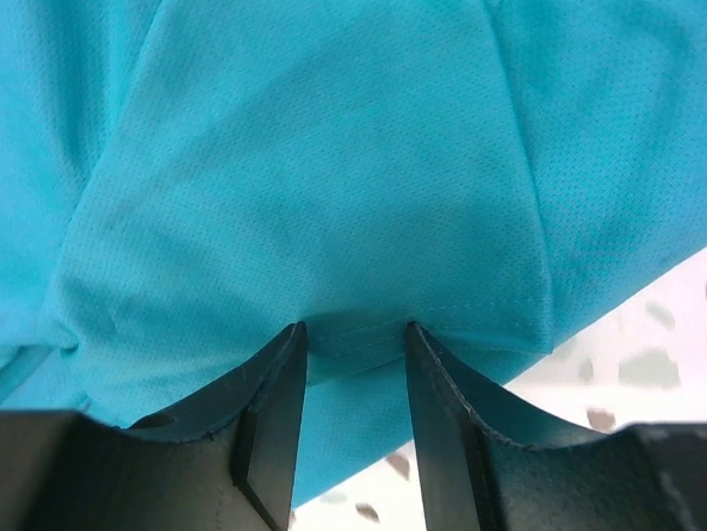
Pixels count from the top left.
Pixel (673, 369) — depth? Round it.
Maybe 15 cm.
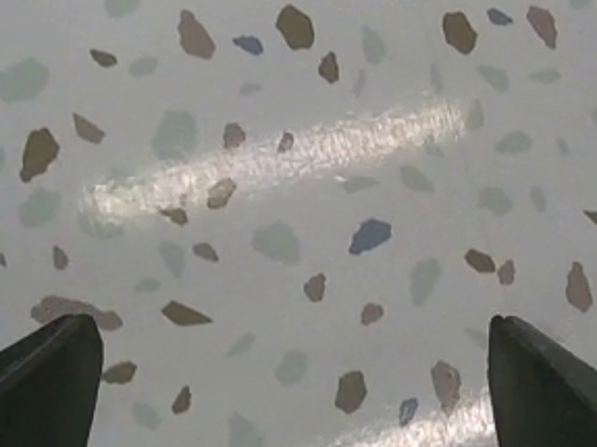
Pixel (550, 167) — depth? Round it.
Maybe 34 cm.
